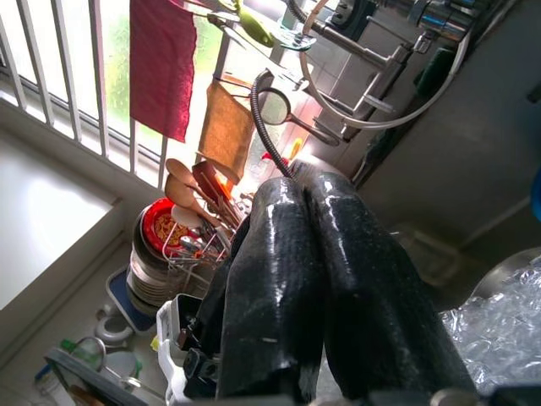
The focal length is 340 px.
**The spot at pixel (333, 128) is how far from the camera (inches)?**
Its depth is about 24.7 inches.

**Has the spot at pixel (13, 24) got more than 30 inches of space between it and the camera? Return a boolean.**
True

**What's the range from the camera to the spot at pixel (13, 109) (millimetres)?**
About 1124 millimetres.

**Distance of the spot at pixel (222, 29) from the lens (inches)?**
The depth is 22.7 inches.

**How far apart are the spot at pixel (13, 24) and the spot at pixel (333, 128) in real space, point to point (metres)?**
They're about 0.987 metres apart.

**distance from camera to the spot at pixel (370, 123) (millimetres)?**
Close to 524 millimetres.

